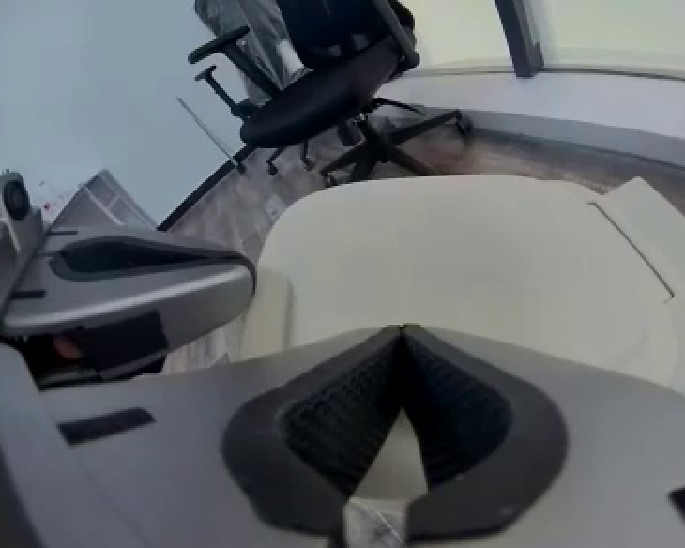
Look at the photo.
Operator: Range to pixel 633,21?
(A) 66 centimeters
(B) 136 centimeters
(C) 32 centimeters
Robot: (C) 32 centimeters
Operator: Of pixel 222,32 and pixel 321,94, is the latter farther from the camera?
(A) Yes
(B) No
Robot: (B) No
Operator: Which of these two is further from the camera: pixel 181,331, pixel 458,106?
(A) pixel 458,106
(B) pixel 181,331
Robot: (A) pixel 458,106
Operator: Which object has the greater depth, pixel 533,23 or pixel 214,109?
(A) pixel 533,23
(B) pixel 214,109
Robot: (B) pixel 214,109
Operator: Determine the distance from pixel 181,331 to pixel 458,106.
(A) 113 centimeters
(B) 55 centimeters
Robot: (A) 113 centimeters
Operator: How far off is pixel 222,32 from pixel 214,109?
(A) 94 centimeters
(B) 136 centimeters
Robot: (B) 136 centimeters
